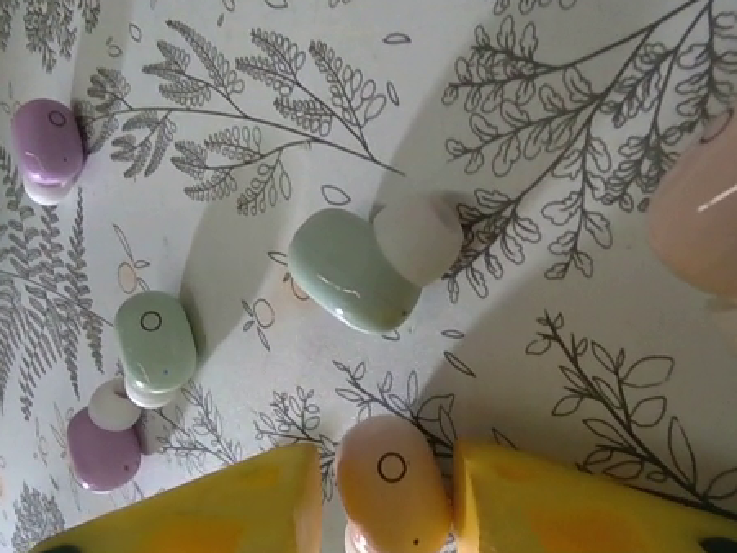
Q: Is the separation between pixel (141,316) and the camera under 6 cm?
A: no
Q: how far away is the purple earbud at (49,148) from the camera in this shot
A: 15.5 cm
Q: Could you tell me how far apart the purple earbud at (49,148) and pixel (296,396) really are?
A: 9.1 cm
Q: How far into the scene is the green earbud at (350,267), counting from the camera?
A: 8.9 cm
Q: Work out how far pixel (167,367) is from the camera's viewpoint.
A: 13.4 cm
